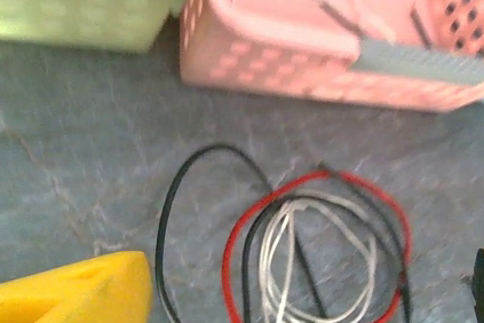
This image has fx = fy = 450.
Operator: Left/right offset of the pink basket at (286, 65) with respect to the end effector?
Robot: 0.011 m left
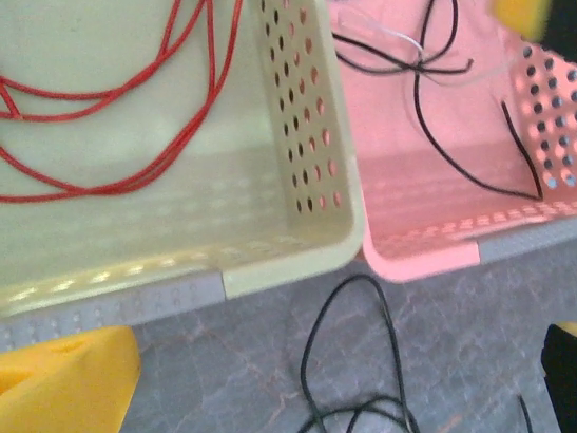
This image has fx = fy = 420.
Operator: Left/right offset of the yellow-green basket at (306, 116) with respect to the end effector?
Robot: 0.017 m left
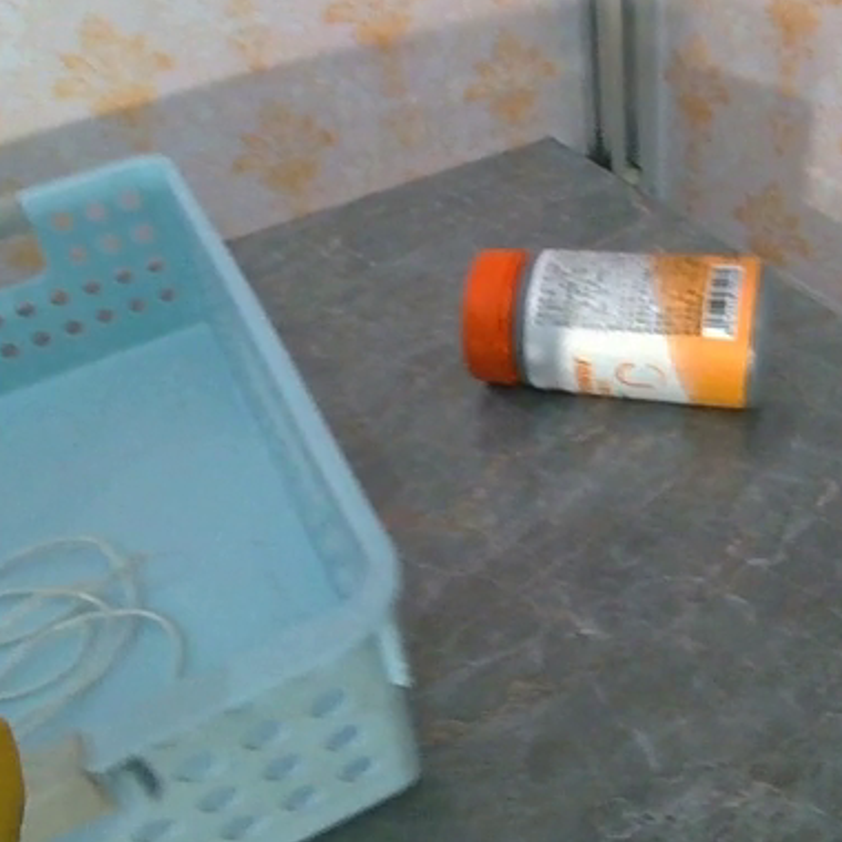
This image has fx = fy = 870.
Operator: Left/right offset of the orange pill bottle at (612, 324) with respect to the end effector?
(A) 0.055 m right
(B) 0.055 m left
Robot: (A) 0.055 m right
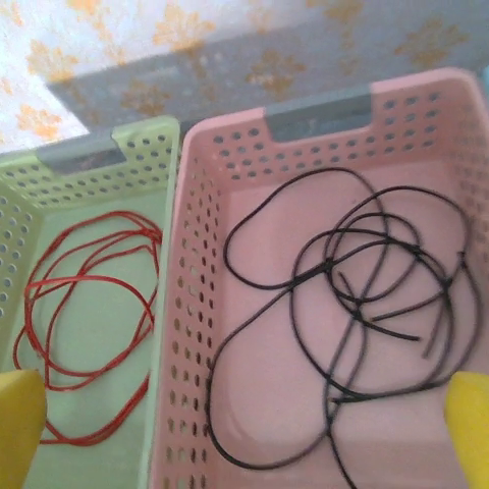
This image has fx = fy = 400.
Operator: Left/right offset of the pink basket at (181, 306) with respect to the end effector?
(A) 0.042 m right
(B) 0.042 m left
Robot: (B) 0.042 m left
